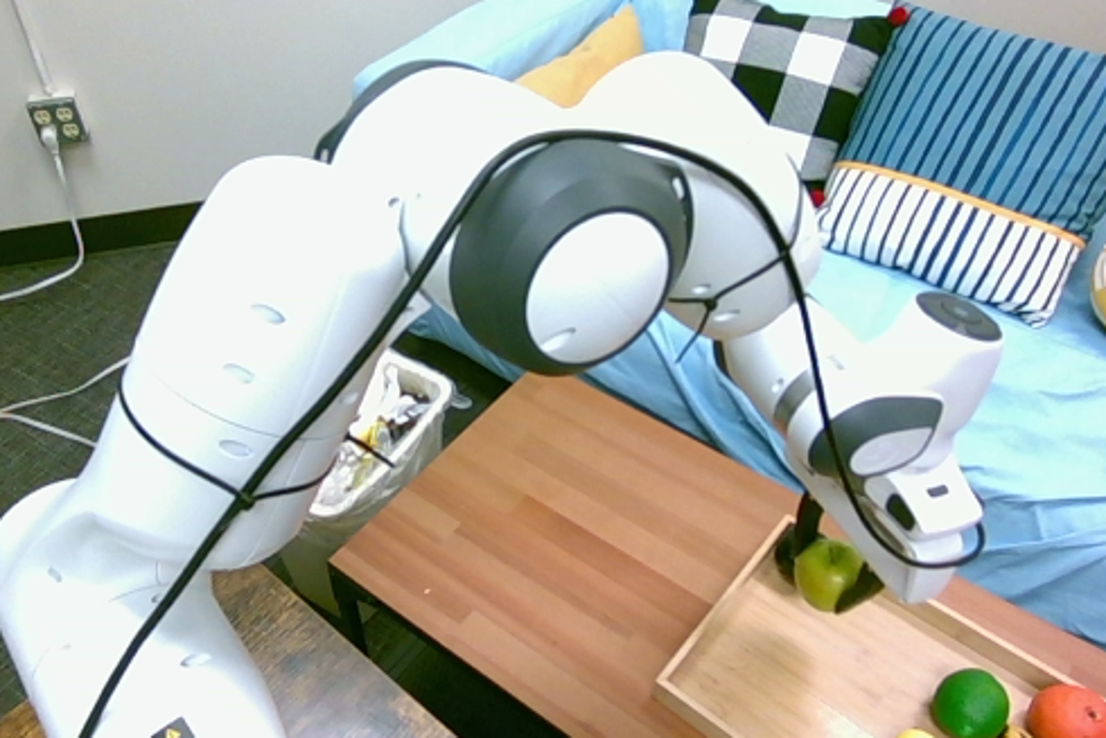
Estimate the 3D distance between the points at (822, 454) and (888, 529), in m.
0.17
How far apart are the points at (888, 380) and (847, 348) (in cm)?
4.3
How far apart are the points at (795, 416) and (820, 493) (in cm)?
21.5
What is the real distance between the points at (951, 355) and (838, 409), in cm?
9.5
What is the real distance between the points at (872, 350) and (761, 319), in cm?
20.0
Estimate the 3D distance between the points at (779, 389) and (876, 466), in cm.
9.2
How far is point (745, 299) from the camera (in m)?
0.51
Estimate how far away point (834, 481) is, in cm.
85.0
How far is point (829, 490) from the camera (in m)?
0.86
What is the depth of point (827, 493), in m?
0.86
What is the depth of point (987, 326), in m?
0.68
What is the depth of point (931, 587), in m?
0.76
